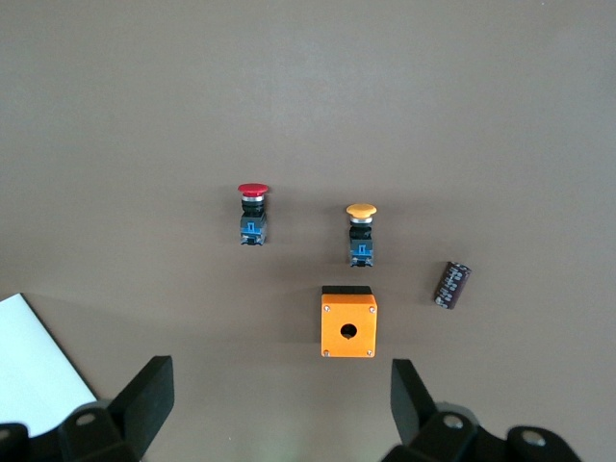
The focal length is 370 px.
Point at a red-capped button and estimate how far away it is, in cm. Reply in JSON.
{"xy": [251, 190], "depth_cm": 47.4}
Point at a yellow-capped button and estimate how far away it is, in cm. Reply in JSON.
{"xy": [358, 211], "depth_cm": 48.1}
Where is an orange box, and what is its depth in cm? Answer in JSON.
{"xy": [349, 310], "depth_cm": 48.3}
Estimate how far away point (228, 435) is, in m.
0.614
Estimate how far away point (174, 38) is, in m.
0.462
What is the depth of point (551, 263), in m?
0.523
